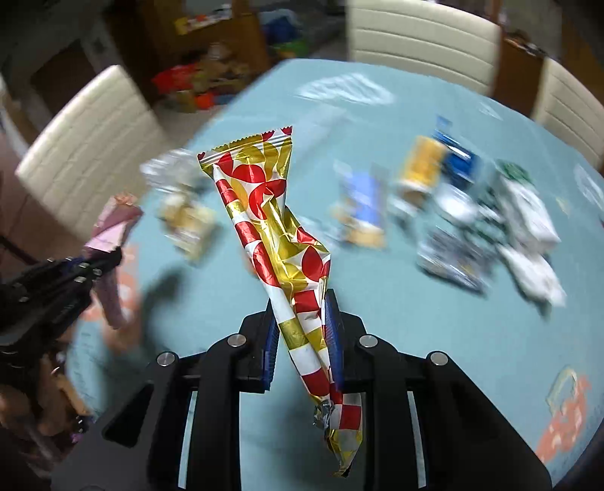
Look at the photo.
### depth of the pink paper at (x=113, y=223)
Answer in a sentence.
The pink paper at (x=113, y=223) lies at roughly 0.133 meters from the camera.

### depth of point (x=152, y=129)
Tell me briefly.
Point (x=152, y=129) has a depth from the camera of 0.507 meters.

### Which is closer: point (x=344, y=342), point (x=313, y=56)? Answer in a sentence.
Point (x=344, y=342) and point (x=313, y=56) differ in depth, and the closer of them is point (x=344, y=342).

### Depth estimate for point (x=306, y=277), please. Tell me briefly.
The camera is separated from point (x=306, y=277) by 0.108 meters.

### How far is point (x=127, y=247) located from the pink paper at (x=113, y=223)? Answer in a sentence.
As the crow flies, point (x=127, y=247) to the pink paper at (x=113, y=223) is 0.138 meters.

### Which is the closer of the two, point (x=434, y=100) or point (x=243, y=74)? Answer in a sentence.
When point (x=434, y=100) and point (x=243, y=74) are compared by distance to the camera, the closer is point (x=434, y=100).

### what depth is point (x=127, y=247) at
Tell me briefly.
Along the camera's viewing axis, point (x=127, y=247) is 0.240 meters out.

